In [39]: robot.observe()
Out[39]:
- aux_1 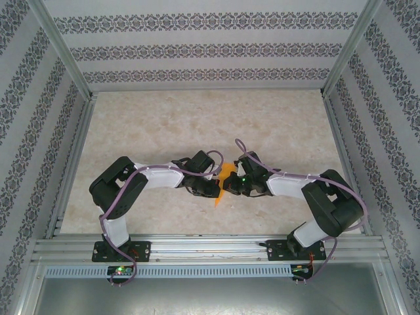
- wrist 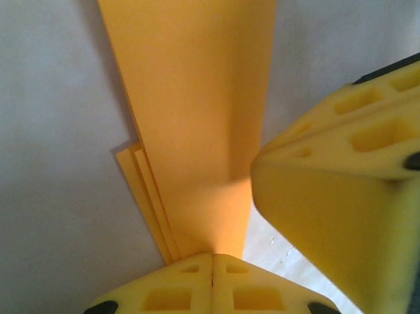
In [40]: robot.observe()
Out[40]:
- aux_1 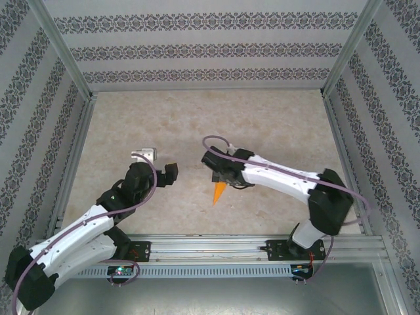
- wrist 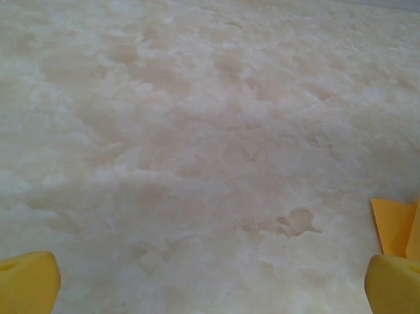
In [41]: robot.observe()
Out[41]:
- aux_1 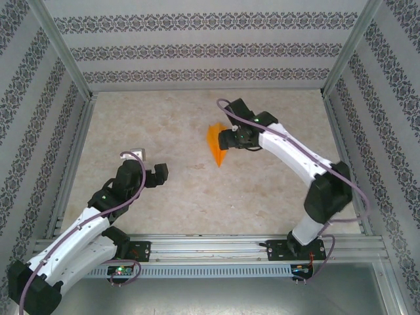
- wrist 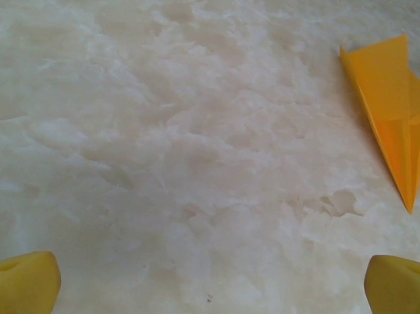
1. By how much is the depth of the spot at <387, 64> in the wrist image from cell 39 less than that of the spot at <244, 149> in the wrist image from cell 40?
203 mm
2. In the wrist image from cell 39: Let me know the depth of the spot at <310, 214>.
62 mm
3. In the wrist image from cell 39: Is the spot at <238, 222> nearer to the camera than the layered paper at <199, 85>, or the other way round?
the layered paper at <199, 85>
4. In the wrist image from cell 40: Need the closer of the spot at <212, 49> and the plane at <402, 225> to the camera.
the plane at <402, 225>
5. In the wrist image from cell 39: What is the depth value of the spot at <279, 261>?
115 mm
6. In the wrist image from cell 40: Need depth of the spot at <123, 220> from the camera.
259 mm
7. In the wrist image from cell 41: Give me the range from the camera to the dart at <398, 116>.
320 mm
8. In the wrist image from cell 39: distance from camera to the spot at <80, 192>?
67 mm
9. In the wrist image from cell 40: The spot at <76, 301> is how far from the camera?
219 mm
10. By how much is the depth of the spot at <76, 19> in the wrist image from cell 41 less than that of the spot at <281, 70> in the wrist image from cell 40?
100 mm
